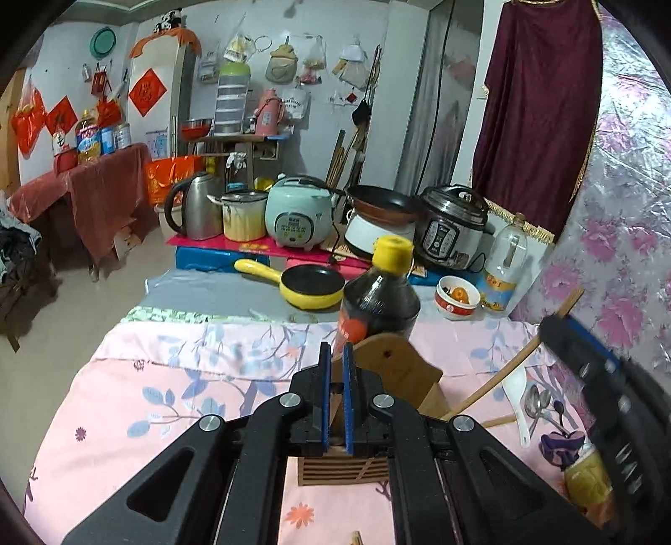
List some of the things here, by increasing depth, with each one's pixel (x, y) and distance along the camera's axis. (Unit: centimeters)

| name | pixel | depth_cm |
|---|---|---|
| dark sauce bottle | [382, 299] | 22.1 |
| white plastic spoon | [514, 385] | 38.9 |
| red and white bowl | [451, 309] | 56.8 |
| yellow frying pan | [310, 286] | 57.5 |
| clear plastic oil bottle | [496, 285] | 58.7 |
| black electric pressure cooker | [448, 234] | 73.9 |
| stainless steel electric kettle | [202, 218] | 76.1 |

